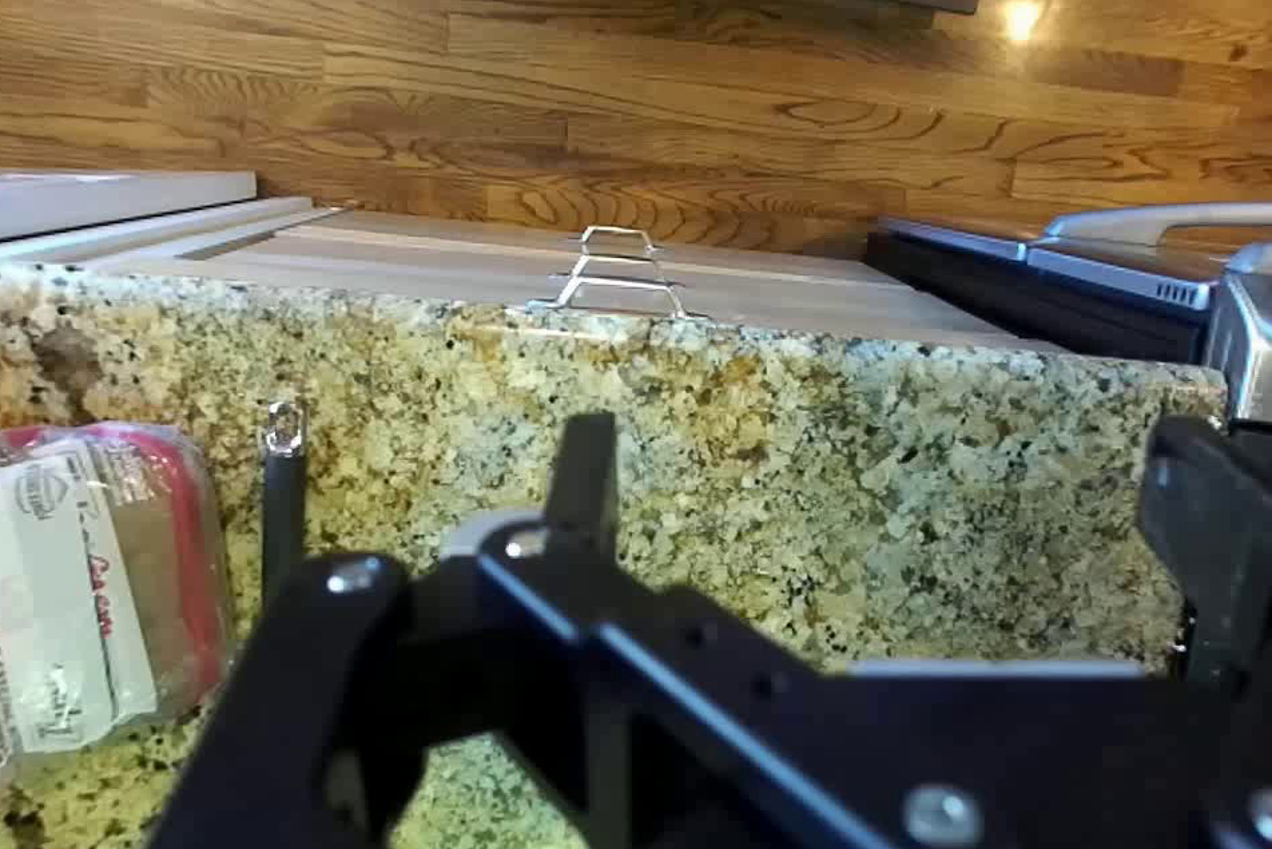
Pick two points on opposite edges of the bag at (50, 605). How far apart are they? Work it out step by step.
Real size ≈ 18.2 cm
Edge pixels: (5, 430), (86, 744)
Size in pixels = √((86 − 5)² + (744 − 430)²) = 324 px
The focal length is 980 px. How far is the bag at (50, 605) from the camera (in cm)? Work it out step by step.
Depth = focal length × real size ÷ size in pixels = 980 × 18.2 ÷ 324 = 55.0 cm
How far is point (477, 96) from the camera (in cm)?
149.4
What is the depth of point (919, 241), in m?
1.33
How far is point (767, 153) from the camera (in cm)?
154.5
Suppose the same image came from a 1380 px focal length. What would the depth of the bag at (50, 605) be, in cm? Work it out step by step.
Depth = focal length × real size ÷ size in pixels = 1380 × 18.2 ÷ 324 = 77.5 cm
